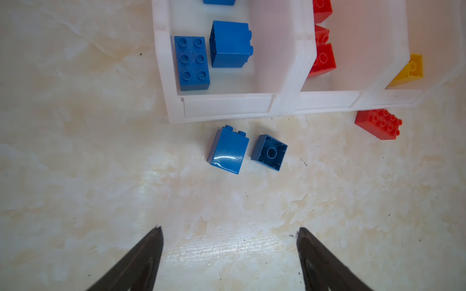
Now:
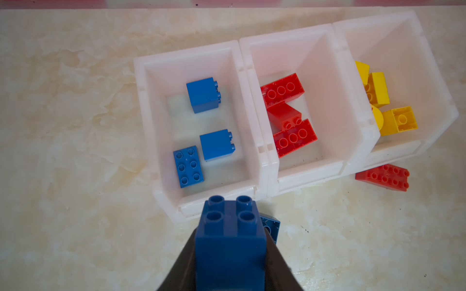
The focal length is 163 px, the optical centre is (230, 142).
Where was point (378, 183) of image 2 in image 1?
[375, 128]
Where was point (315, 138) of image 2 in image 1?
[334, 66]
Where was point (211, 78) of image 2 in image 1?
out of view
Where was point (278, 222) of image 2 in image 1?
[285, 146]
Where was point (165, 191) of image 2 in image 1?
[172, 56]
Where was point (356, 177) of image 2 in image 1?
[356, 121]
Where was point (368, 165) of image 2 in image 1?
[375, 104]
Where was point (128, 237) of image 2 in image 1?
[99, 138]
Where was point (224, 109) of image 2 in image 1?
[240, 10]
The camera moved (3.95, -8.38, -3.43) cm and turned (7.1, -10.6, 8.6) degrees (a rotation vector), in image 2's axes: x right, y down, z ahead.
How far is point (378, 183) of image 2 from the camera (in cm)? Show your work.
Same point in image 1: (375, 128)
Lens distortion: small
Without the rotation = (375, 128) rotated by (-7.1, 10.6, -8.6) degrees = (435, 119)
Shift in y = 119 - 183 = -64 px
Pixels from centre = 119 - 142 = -23 px
Depth = (focal length · move down - pixels from centre · move ahead) / shift = (163 · (-8.38) - (-23) · (-3.43)) / (-64) = (-1365.94 - 78.89) / (-64) = -1444.83 / (-64) = 22.6 cm
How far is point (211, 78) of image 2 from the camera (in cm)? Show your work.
Same point in image 1: out of view, so can't triangulate
Depth by eye ≈ 22.5 cm
